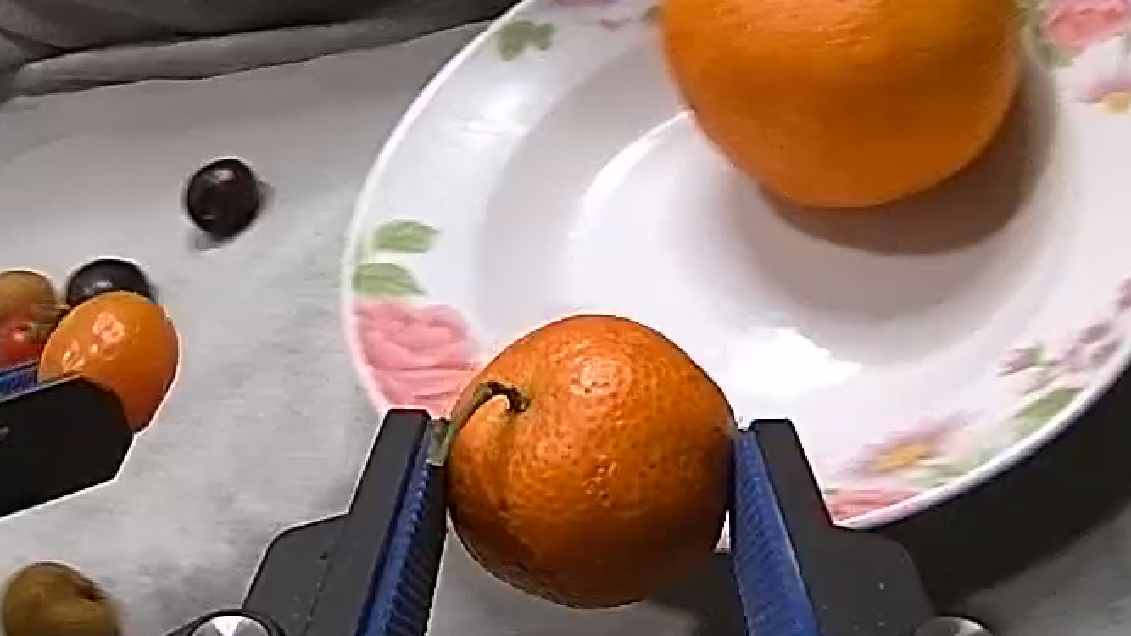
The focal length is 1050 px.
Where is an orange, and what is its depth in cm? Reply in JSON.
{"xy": [836, 31], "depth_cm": 18.4}
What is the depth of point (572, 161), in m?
0.257
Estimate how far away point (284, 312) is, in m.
0.272
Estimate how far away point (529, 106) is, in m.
0.263
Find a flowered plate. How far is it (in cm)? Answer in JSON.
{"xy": [940, 329], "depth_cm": 18.9}
